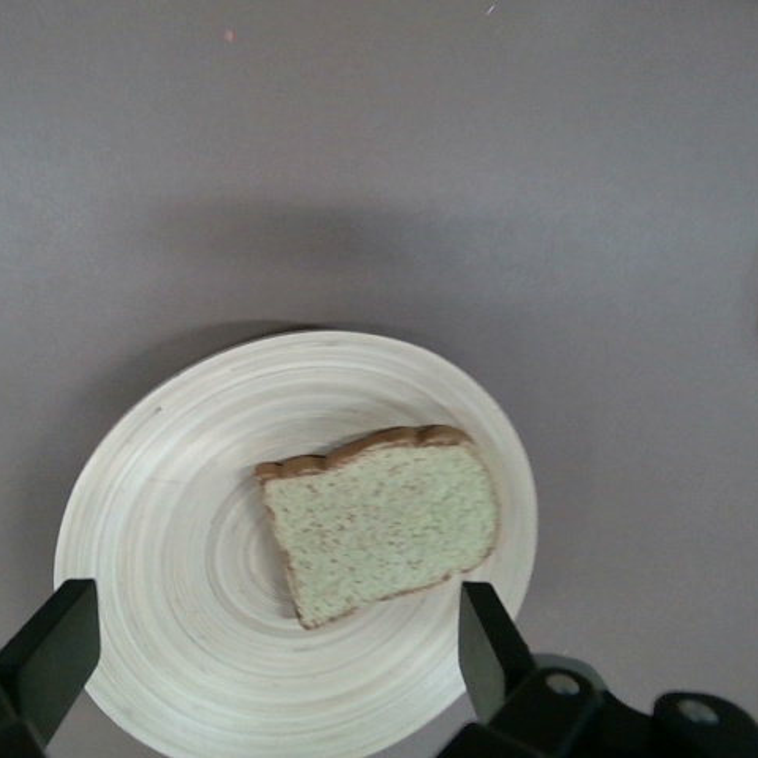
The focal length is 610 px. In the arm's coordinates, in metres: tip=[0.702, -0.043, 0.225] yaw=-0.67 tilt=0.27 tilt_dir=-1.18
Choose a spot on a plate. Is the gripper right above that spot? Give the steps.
Plate: at (209, 670)
Going straight down, the gripper lands at: (219, 421)
Gap right in the image ≈ -0.016 m
Gap up in the image ≈ -0.173 m
Image right, in the arm's axes = (cos(yaw), sin(yaw)) = (cos(-0.67), sin(-0.67)) = (0.784, -0.621)
Image up, in the arm's axes = (-sin(yaw), cos(yaw)) = (0.621, 0.784)
Move = gap right * image right + gap up * image up = -0.016 * (0.784, -0.621) + (-0.173) * (0.621, 0.784) = (-0.120, -0.126) m
Goal = tip + move = (0.702, -0.043) + (-0.120, -0.126) = (0.582, -0.169) m
Distance to move = sqrt((-0.120)^2 + (-0.126)^2) = 0.174 m
Lined up (within 0.02 m)? 0.174 >= 0.02, so no
